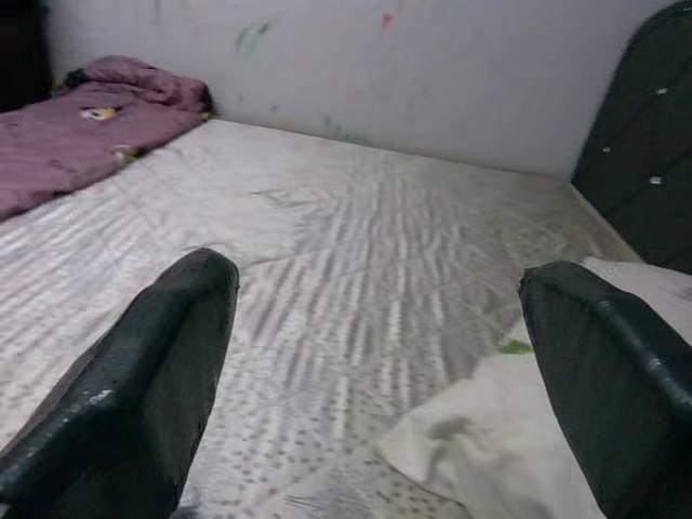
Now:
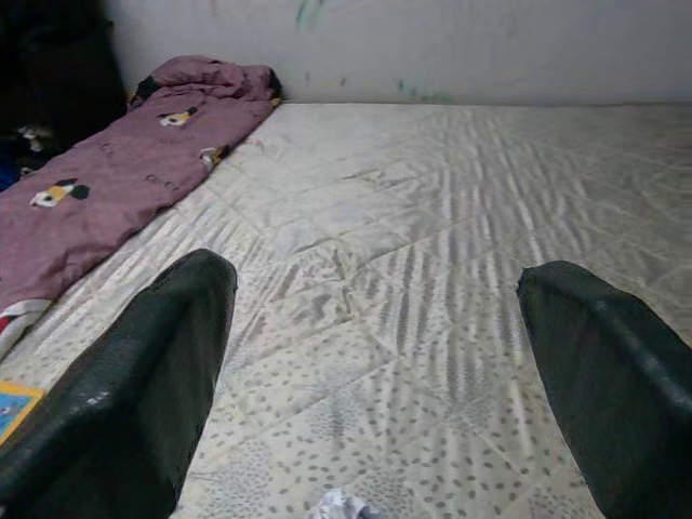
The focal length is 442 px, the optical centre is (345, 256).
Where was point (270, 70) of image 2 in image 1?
[204, 85]
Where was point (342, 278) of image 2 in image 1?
hidden
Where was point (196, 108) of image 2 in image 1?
[122, 107]
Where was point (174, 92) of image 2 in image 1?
[105, 88]
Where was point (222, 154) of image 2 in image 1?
[138, 153]
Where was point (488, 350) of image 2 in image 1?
[331, 352]
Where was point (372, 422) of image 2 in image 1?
hidden
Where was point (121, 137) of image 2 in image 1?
[35, 121]
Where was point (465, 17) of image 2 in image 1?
[388, 72]
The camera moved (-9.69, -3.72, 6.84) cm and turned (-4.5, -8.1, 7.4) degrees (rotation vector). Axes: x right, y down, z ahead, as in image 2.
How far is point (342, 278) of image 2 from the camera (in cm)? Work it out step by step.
Same point in image 1: hidden, so can't triangulate
Estimated depth ≈ 69.1 cm
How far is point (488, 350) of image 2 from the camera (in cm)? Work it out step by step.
Same point in image 1: (331, 352)
Lens distortion: small
Without the rotation = (331, 352) rotated by (4.5, 8.1, -7.4) degrees = (404, 314)
Shift in x = 404 - 488 = -84 px
Pixels from centre = 404 - 345 = 59 px
Depth = (focal length · move right - pixels from centre · move ahead) / shift = (442 · (-9.69) - 59 · 6.84) / (-84) = (-4282.98 - 403.56) / (-84) = -4686.54 / (-84) = 55.8 cm
